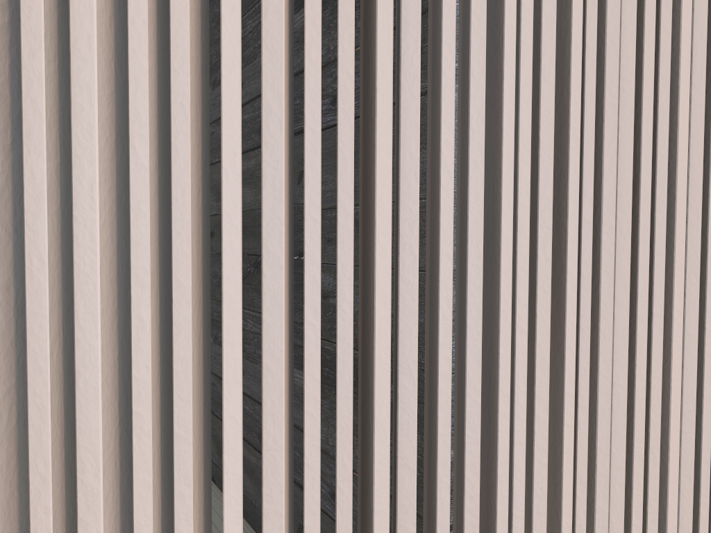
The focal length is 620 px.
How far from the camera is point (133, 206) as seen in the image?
38 cm

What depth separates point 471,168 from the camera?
1.69ft

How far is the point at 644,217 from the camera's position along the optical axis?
2.05 ft

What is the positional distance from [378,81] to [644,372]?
410mm

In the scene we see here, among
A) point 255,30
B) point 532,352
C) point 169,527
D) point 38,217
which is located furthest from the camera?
point 255,30

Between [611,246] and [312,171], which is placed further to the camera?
[611,246]

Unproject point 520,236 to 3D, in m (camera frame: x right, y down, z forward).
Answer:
(0.15, -0.03, 0.54)

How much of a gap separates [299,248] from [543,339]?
1.22 m

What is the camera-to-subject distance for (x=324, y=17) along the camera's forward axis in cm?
157

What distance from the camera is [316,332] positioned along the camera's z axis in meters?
0.44

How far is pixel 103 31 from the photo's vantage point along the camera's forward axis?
0.37 metres

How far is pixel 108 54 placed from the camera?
382 millimetres

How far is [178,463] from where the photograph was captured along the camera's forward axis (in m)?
0.40

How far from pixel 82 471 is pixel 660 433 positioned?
59 centimetres

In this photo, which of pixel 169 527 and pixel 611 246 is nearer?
pixel 169 527

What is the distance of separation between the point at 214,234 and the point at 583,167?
2.01 meters

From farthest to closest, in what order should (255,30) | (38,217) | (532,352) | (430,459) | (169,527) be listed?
(255,30) > (532,352) > (430,459) > (169,527) > (38,217)

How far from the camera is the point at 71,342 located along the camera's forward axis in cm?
40

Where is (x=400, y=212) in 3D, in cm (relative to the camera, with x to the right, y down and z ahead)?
(4, -4, 48)

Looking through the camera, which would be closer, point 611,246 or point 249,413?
point 611,246

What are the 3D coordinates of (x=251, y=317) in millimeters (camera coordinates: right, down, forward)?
(-350, 172, 2077)

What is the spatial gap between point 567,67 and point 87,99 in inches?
16.6
